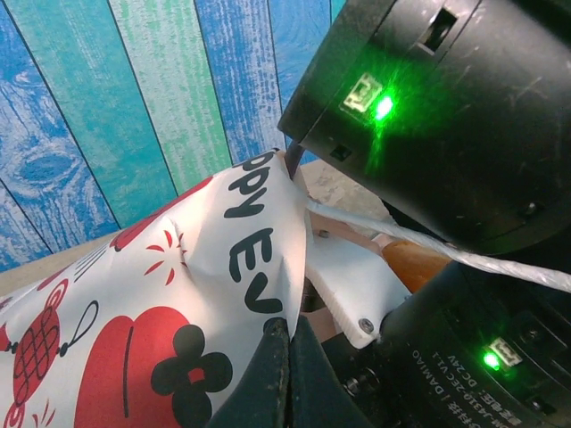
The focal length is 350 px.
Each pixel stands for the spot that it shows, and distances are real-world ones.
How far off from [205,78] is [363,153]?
0.45 m

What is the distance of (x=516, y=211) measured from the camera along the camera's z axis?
7.0 cm

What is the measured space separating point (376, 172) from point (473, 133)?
2.0 cm

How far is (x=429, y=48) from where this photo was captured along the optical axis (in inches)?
2.37

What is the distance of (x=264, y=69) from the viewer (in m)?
0.50

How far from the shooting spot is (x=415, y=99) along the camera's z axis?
0.07 metres

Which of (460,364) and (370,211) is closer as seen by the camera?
(460,364)

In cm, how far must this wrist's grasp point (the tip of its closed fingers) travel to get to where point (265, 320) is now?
1.9

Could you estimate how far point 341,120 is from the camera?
74 millimetres

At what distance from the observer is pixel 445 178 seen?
0.228 feet

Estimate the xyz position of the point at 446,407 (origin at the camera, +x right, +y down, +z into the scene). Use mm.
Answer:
(47, 57, 102)

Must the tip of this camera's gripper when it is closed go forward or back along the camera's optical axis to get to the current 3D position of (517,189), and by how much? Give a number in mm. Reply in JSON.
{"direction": "back", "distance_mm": 28}

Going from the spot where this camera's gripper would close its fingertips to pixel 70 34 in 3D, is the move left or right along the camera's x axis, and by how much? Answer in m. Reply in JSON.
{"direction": "left", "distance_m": 0.240}

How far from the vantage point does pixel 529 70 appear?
5.8 cm

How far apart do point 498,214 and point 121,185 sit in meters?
0.50

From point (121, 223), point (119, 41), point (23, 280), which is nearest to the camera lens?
point (119, 41)

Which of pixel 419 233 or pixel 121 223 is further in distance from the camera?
pixel 121 223

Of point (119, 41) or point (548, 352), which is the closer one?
point (548, 352)

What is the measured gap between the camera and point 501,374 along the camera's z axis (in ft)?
0.30

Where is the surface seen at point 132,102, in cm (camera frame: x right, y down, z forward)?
(-19.8, -14.3, 44.3)

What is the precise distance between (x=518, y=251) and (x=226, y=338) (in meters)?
0.09

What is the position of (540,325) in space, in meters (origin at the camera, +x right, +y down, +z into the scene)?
(0.063, 0.028, 0.085)

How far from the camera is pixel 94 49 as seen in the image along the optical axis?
39.7cm

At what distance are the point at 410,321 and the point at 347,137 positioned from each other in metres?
0.07

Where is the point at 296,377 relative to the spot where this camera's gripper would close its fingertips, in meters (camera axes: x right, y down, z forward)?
(0.001, -0.003, -0.032)

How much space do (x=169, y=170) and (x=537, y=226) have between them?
49.8 cm

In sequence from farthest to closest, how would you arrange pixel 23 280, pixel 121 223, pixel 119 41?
pixel 121 223, pixel 23 280, pixel 119 41
